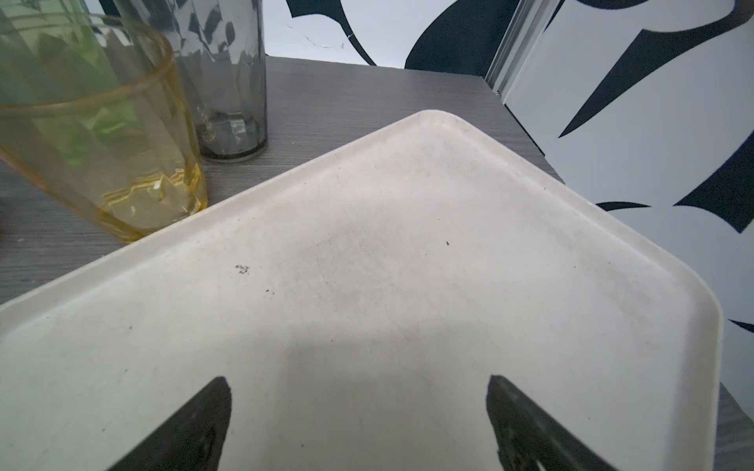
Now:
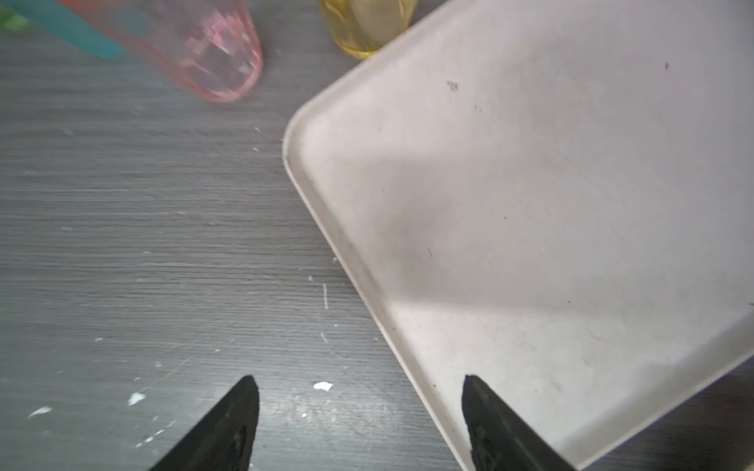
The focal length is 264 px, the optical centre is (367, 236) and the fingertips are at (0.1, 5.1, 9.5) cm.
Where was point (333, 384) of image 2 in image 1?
out of view
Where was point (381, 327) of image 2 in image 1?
out of view
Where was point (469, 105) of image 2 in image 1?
[261, 289]
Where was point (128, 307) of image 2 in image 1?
out of view
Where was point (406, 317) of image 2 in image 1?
out of view
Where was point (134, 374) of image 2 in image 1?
out of view
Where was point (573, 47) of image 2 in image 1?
[366, 230]
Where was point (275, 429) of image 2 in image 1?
out of view
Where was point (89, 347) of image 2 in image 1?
out of view
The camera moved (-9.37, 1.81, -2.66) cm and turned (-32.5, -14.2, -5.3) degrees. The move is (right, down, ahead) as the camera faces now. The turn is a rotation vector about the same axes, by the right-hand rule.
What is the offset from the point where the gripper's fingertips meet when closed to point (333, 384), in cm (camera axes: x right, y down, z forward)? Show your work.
Match in image 1: out of view, so can't triangulate
Depth ≈ 17.9 cm
Right of the camera ≈ -2.3 cm
Down from the camera ≈ 9.3 cm
From the fingertips = (right, down, depth) - fingertips = (-2.3, 9.3, 17.9) - (0.1, 5.1, 9.5) = (-2.4, 4.2, 8.4) cm
If I closed now, would that point be between the fingertips? no
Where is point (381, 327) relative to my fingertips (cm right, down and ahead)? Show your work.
Match in image 1: out of view, so can't triangulate
Depth ≈ 17.2 cm
Right of the camera ≈ 0.9 cm
Down from the camera ≈ 5.5 cm
From the fingertips = (right, down, depth) - fingertips = (0.9, 5.5, 17.2) - (0.1, 5.1, 9.5) = (0.8, 0.4, 7.7) cm
If I closed now, would that point be between the fingertips? no
